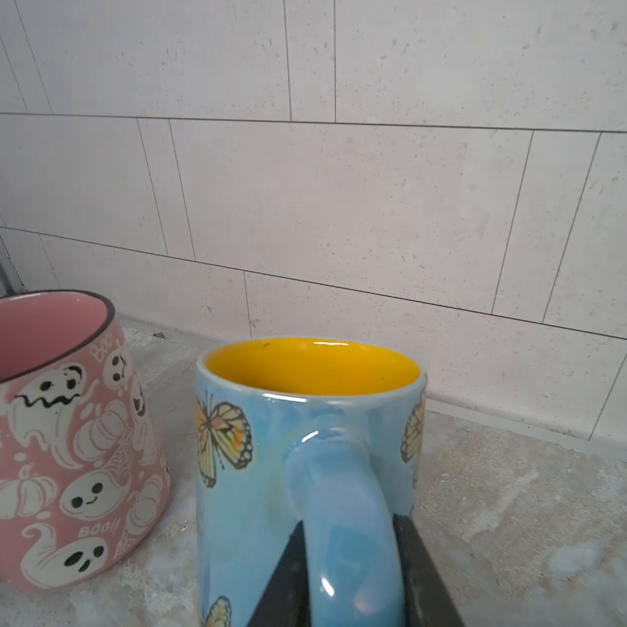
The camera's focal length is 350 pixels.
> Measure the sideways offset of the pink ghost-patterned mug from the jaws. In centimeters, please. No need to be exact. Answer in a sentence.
To be in line with the pink ghost-patterned mug, the fingertips should slide 12 centimetres left.
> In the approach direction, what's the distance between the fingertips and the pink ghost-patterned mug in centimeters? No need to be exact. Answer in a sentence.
Along where the gripper points, the separation between its tips and the pink ghost-patterned mug is 4 centimetres.
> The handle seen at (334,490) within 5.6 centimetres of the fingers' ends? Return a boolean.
True
